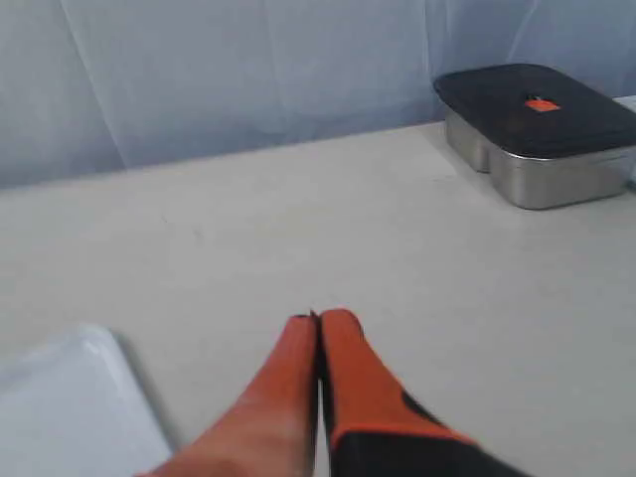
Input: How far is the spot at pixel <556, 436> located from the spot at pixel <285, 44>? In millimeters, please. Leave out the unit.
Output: 546
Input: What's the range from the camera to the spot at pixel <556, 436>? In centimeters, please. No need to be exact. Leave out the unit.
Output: 28
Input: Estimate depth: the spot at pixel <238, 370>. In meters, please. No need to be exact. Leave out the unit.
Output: 0.36
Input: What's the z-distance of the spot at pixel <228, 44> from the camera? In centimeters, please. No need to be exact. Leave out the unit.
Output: 65
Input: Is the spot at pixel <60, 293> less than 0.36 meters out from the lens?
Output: No.
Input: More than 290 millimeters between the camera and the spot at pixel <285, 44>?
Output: Yes.
